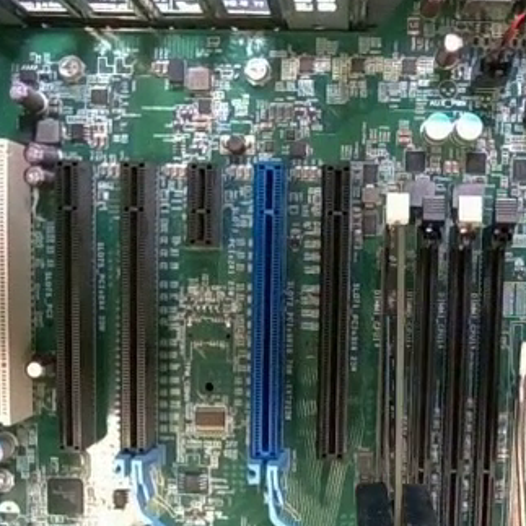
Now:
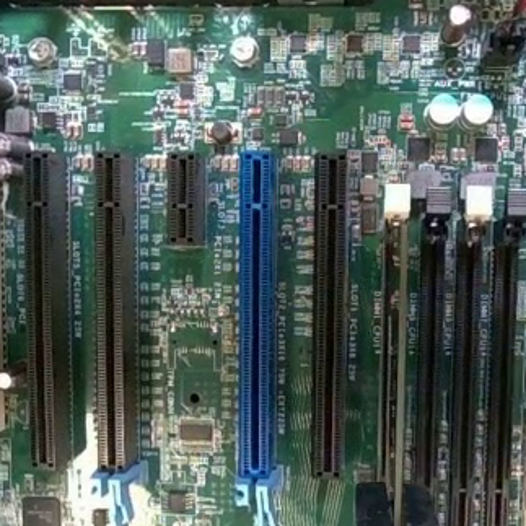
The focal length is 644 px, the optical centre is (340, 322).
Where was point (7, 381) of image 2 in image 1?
[37, 371]
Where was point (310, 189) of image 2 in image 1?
[316, 197]
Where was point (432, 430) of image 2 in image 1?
[426, 416]
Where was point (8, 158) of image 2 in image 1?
[41, 166]
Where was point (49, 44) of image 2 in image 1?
[78, 62]
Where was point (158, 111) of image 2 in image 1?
[178, 124]
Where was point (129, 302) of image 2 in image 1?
[150, 298]
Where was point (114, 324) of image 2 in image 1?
[138, 319]
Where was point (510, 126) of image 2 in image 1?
[498, 141]
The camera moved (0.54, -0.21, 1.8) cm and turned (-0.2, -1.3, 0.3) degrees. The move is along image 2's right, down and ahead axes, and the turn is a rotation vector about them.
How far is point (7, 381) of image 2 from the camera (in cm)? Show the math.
Match in image 1: (37, 371)
Lens distortion: small
Corrected for the turn = (37, 371) rotated by (0.2, 1.3, -0.3) degrees = (55, 370)
Shift in x = 55 - 7 = 48 px
Pixels from centre = 55 - 340 = -285 px
Depth = (focal length * move right - pixels from centre * move ahead) / shift = (644 * 0.54 - (-285) * 1.8) / 48 = (347.76 - (-513)) / 48 = 860.76 / 48 = 17.9 cm
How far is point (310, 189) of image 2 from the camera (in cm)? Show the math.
Match in image 1: (316, 197)
Lens distortion: small
Corrected for the turn = (316, 197) rotated by (0.2, 1.3, -0.3) degrees = (330, 195)
Shift in x = 330 - 310 = 20 px
Pixels from centre = 330 - 340 = -10 px
Depth = (focal length * move right - pixels from centre * move ahead) / shift = (644 * 0.54 - (-10) * 1.8) / 20 = (347.76 - (-18)) / 20 = 365.76 / 20 = 18.3 cm
